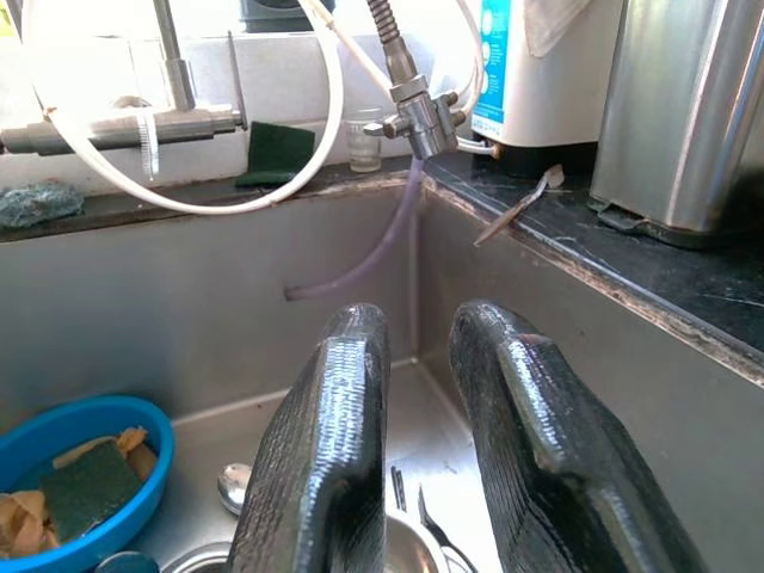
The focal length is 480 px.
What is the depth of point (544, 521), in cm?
6.0
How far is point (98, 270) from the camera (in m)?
0.418
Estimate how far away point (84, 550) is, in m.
0.341
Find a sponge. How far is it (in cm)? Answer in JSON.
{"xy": [84, 486], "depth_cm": 40.8}
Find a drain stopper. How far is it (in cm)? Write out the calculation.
Location: (236, 484)
Edge pixels: (226, 507), (237, 463)
Size in pixels = √((237 − 226)² + (507 − 463)²) = 45 px
Real size ≈ 3.9 cm
Depth = focal length × real size / size in pixels = 480 × 3.9 / 45 = 41.6 cm
